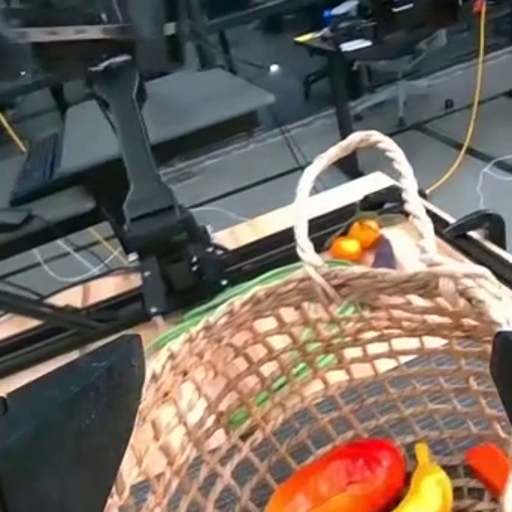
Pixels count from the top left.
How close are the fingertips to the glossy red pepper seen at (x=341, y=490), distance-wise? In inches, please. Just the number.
10.6
